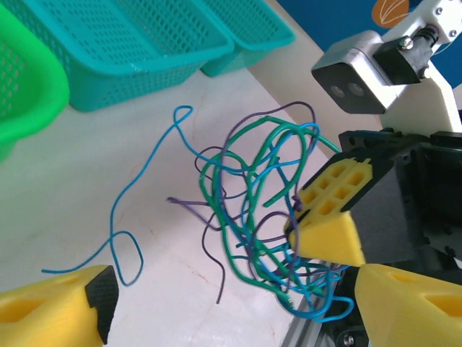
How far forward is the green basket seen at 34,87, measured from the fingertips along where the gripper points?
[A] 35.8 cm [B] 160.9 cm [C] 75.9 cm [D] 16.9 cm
[D]
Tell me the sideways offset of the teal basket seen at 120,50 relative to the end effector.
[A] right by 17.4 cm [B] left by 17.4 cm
[B]
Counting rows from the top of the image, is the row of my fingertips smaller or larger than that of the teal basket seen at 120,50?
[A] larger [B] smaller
[A]
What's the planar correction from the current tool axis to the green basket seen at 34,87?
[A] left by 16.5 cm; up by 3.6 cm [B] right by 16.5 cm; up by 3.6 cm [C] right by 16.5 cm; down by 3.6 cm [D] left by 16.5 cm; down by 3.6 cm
[A]
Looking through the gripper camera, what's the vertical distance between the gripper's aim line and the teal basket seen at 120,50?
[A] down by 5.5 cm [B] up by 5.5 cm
[B]
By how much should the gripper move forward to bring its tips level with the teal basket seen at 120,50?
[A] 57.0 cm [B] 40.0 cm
[B]
